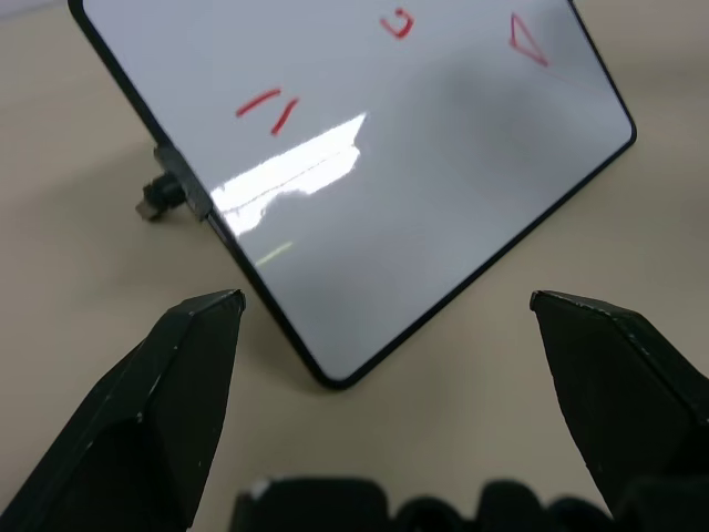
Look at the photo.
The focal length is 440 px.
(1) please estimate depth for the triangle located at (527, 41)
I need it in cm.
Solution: about 24.5 cm
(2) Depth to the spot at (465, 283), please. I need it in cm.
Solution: about 21.3 cm
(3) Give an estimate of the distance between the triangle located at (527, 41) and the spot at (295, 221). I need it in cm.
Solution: about 17.5 cm
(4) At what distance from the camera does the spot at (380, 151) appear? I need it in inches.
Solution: about 7.9 in
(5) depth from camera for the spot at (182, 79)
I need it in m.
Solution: about 0.174 m
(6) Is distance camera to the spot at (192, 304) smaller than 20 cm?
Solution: yes
